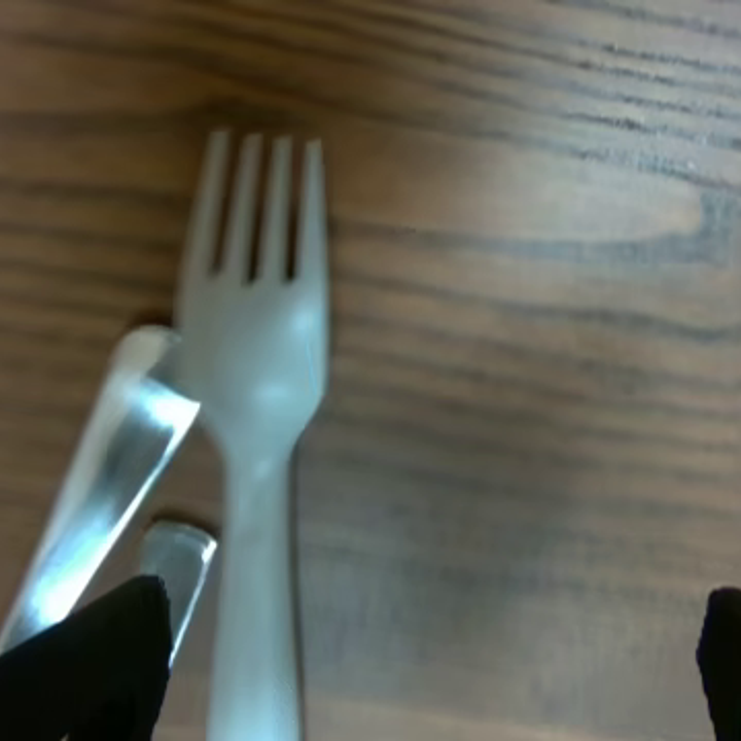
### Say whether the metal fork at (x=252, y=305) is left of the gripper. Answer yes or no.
yes

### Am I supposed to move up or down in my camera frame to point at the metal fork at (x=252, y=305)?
Going by the hand-eye camera, the hand must shift toward the metal fork at (x=252, y=305) up.

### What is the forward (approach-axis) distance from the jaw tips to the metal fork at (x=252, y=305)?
The metal fork at (x=252, y=305) lies ahead of the gripper tips, along the gripper axis, by 40 mm.

